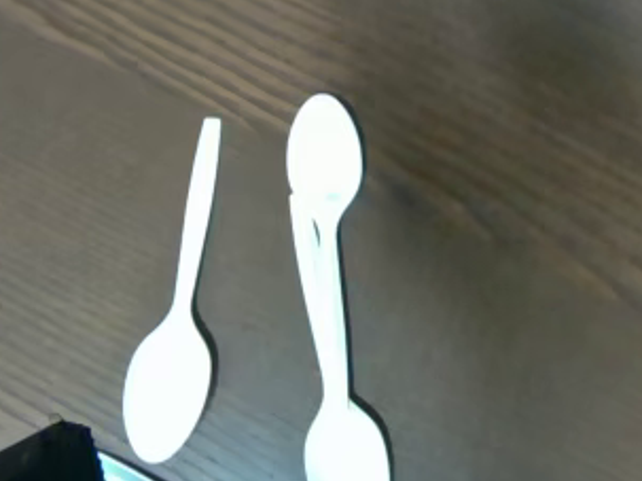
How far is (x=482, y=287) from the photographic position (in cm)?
34.4

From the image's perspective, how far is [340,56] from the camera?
373 millimetres

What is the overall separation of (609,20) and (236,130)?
21.8 centimetres

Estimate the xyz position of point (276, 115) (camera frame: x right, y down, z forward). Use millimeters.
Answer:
(-22, -66, 368)

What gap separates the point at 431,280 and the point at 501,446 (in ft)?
0.286

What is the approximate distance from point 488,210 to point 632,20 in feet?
0.472

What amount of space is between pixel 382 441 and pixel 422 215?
114mm

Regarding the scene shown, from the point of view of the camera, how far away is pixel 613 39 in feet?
1.206

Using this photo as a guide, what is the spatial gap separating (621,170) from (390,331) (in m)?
0.151

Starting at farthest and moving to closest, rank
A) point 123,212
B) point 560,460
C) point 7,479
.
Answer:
point 123,212
point 560,460
point 7,479

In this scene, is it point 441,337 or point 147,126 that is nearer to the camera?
point 441,337

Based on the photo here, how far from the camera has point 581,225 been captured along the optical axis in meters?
0.347

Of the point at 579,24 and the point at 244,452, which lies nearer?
the point at 244,452

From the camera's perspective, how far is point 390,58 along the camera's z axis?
37.1 cm

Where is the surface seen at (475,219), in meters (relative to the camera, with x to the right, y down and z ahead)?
(0.081, -0.011, 0.351)

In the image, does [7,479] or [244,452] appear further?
[244,452]

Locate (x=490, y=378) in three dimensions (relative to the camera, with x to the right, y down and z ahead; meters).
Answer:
(0.084, 0.068, 0.335)

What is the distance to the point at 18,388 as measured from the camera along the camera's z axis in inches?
13.65

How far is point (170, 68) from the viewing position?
0.376 meters

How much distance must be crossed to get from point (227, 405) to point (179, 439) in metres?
0.026

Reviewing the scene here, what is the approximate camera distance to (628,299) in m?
0.338

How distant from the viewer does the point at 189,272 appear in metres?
0.353

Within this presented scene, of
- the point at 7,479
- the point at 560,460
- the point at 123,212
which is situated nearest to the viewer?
the point at 7,479
